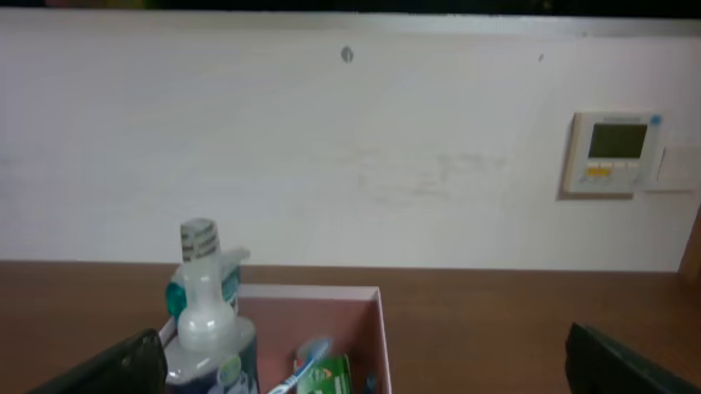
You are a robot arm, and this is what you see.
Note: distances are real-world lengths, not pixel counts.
Query: Say how far point (514, 261) is from point (476, 180). A rough figure will do.
Result: It comes to 0.16 m.
Query: Distance from point (206, 130) to point (637, 383)? A rough figure will do.
Result: I'd say 0.62 m.
Query: Is it more than 1 m from the camera to point (476, 180)?
Result: No
Query: Which is further off, point (251, 367) or point (206, 130)?
Result: Farther: point (206, 130)
Query: Point (332, 163) is how far from the camera? A rough figure will do.
Result: Approximately 0.62 m.
Query: Which is closest to the camera between point (637, 383) and point (514, 261)?
Result: Point (637, 383) is nearer the lens.
Query: please estimate depth for point (450, 368)
A rough figure will do.
Result: It's roughly 0.43 m from the lens.
